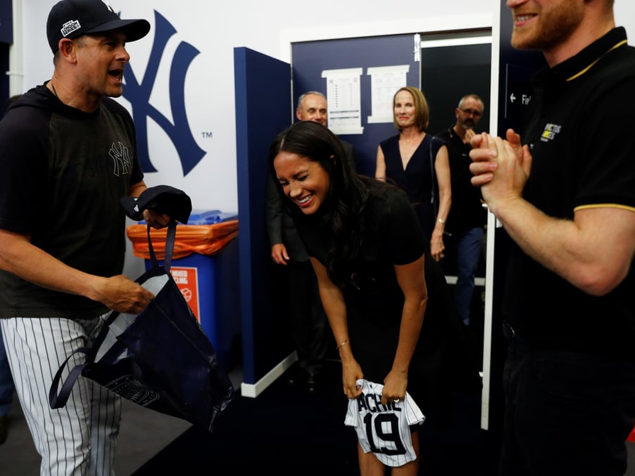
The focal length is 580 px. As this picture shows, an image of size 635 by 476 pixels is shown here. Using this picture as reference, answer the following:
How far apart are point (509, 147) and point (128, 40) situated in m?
1.22

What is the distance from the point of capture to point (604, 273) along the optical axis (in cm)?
99

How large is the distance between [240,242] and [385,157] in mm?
1012

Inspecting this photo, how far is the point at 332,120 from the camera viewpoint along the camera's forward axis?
3830 mm

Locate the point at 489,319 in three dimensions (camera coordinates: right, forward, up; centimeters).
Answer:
(82, 276, -39)

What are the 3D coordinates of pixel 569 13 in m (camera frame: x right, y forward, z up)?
(0.48, 1.12, 0.43)

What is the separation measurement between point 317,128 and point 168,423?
1981 mm

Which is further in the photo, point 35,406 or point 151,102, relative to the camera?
point 151,102

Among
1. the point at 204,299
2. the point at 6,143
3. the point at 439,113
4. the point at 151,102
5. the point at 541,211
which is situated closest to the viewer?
the point at 541,211

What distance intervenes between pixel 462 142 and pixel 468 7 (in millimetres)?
840

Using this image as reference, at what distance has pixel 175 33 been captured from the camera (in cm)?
407

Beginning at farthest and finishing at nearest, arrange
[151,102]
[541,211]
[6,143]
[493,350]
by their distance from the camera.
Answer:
1. [151,102]
2. [493,350]
3. [6,143]
4. [541,211]

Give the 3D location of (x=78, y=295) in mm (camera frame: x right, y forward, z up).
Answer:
(-675, 1656, -162)

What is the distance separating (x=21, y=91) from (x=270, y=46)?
2041 millimetres

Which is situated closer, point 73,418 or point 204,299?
point 73,418

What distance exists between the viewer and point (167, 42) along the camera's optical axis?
4.10 m

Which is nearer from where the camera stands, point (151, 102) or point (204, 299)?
point (204, 299)

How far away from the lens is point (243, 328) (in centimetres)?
332

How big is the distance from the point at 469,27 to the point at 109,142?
94.2 inches

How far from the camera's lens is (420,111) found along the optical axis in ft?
11.3

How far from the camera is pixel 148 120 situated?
422cm

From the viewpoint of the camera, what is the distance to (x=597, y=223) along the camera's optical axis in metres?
0.98

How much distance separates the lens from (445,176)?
3.44m
